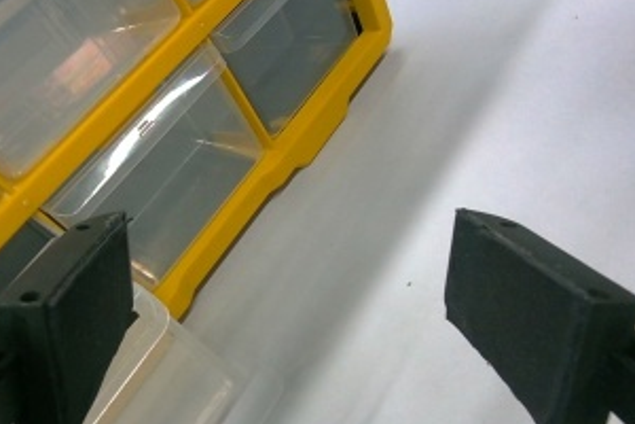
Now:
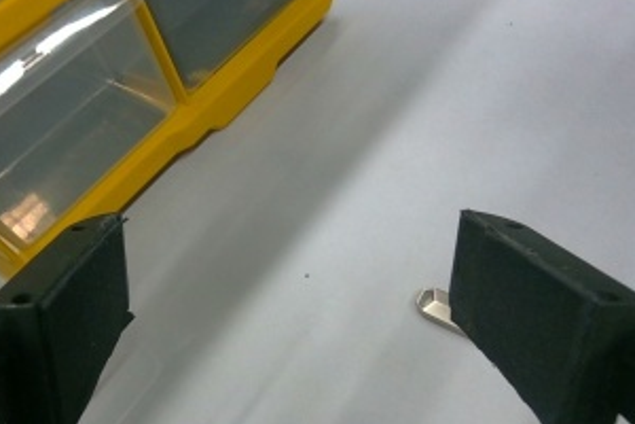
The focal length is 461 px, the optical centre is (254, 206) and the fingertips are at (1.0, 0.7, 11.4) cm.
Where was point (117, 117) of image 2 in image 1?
[211, 171]
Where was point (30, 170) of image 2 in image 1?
[147, 225]
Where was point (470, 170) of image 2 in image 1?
[560, 162]
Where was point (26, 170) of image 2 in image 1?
[146, 224]
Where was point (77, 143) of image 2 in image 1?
[183, 195]
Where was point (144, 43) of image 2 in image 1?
[230, 101]
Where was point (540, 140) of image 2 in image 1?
[632, 121]
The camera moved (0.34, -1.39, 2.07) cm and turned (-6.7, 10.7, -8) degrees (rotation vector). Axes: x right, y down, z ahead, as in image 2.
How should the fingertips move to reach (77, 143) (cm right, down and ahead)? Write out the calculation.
In image 1: (183, 195)
Lens distortion: small
Without the rotation = (183, 195) rotated by (6.7, -10.7, 8) degrees = (96, 122)
Shift in y = 122 - 143 = -21 px
Pixels from centre = 122 - 206 = -84 px
Depth = (focal length × move down - pixels from centre × move ahead) / shift = (461 × (-1.39) - (-84) × 2.07) / (-21) = (-640.79 - (-173.88)) / (-21) = -466.91 / (-21) = 22.2 cm
Right of the camera = (x - centre x) × depth / focal length = (77 - 254) × 22.2 / 461 = -8.5 cm
Down from the camera = (y - centre y) × depth / focal length = (143 - 206) × 22.2 / 461 = -3.0 cm
From the fingertips = (right, down, depth) - fingertips = (-8.5, -3.0, 22.2) - (1.0, 0.7, 11.4) = (-9.5, -3.7, 10.8) cm
Would closing now pinch that exact spot? no
